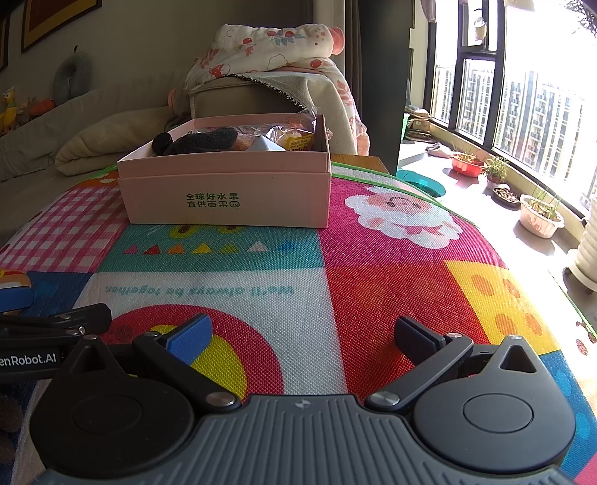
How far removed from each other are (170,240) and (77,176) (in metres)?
0.70

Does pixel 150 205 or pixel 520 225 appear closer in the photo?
pixel 150 205

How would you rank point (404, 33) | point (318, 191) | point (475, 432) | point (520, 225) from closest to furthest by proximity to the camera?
point (475, 432), point (318, 191), point (404, 33), point (520, 225)

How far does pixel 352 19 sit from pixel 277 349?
891 millimetres

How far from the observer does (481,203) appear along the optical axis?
156.2cm

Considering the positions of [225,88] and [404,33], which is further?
[404,33]

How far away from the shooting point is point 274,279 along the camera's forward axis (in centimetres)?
18.8

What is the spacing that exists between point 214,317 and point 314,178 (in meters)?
0.13

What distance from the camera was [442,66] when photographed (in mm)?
2493

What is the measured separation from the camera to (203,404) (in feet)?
0.18

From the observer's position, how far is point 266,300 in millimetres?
172

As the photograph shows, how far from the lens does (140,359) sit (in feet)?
0.24

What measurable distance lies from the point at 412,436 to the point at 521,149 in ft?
8.60

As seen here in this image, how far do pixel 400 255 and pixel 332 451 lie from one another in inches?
7.34

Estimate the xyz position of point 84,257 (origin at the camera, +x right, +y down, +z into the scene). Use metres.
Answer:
(-0.205, 0.005, 0.203)

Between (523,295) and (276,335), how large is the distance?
0.21 metres

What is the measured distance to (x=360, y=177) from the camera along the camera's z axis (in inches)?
13.31

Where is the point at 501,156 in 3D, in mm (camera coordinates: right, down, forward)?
(1737, -834, 1879)

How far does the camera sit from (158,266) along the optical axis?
7.72 inches

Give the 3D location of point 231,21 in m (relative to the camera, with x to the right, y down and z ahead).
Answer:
(-0.316, -1.017, 0.882)

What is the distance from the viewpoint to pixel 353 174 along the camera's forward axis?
0.35 m

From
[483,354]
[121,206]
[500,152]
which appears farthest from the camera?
[500,152]

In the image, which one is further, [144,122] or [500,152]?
[500,152]
